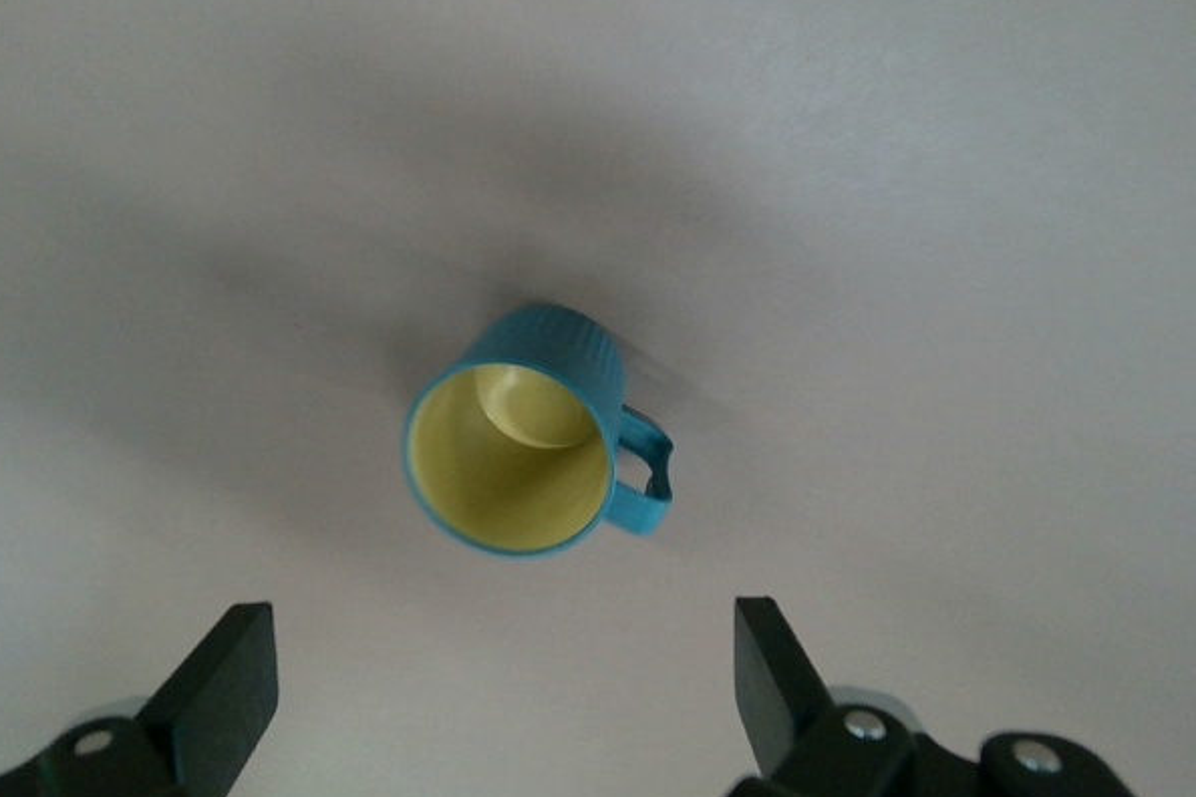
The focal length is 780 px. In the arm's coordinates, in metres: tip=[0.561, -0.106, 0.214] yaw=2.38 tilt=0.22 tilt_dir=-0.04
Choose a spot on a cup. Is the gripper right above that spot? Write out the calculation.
Cup: pixel (522, 457)
Spot straight below the gripper: (584, 393)
Error right in the picture ≈ -0.037 m
Error up in the picture ≈ -0.055 m
Picture right, in the arm's axes = (cos(yaw), sin(yaw)) = (cos(2.38), sin(2.38)) = (-0.724, 0.690)
Picture up, in the arm's axes = (-sin(yaw), cos(yaw)) = (-0.690, -0.724)
Move = error right × picture right + error up × picture up = -0.037 × (-0.724, 0.690) + (-0.055) × (-0.690, -0.724) = (0.065, 0.014) m
New position = tip + move = (0.561, -0.106) + (0.065, 0.014) = (0.626, -0.092) m
Length of the move = √(0.065² + 0.014²) = 0.066 m
Lined up (within 0.02 m)? 0.066 ≥ 0.02, so no
